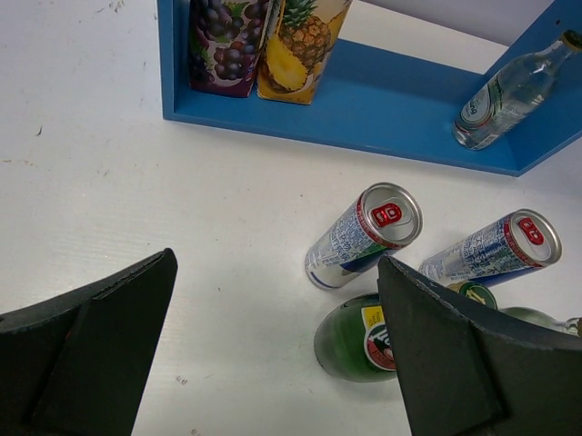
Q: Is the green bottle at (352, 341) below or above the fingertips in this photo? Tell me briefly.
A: In the photo, the green bottle at (352, 341) is below the fingertips.
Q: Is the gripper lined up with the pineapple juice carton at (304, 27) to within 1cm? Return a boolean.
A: false
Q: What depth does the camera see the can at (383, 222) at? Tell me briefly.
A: The can at (383, 222) sits 26.1cm from the camera.
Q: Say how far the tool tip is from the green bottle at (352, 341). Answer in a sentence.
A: The straight-line distance between the gripper tips and the green bottle at (352, 341) is 14.2cm.
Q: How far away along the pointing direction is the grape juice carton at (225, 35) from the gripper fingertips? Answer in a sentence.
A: In the gripper's forward direction, the gap from the tips to the grape juice carton at (225, 35) measures 27.4cm.
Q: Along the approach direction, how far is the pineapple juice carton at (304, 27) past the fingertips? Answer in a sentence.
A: In the pointing direction, the distance still to close between the jaws and the pineapple juice carton at (304, 27) is 28.6cm.
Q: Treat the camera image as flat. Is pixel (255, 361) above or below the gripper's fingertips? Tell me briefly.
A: Pixel (255, 361) appears below the gripper's fingertips in the camera image.
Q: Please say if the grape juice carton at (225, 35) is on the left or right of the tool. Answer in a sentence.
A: For alignment with the grape juice carton at (225, 35), the direction of travel is left.
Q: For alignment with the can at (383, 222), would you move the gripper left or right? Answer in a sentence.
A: The lateral correction needed for the can at (383, 222) is to the right.
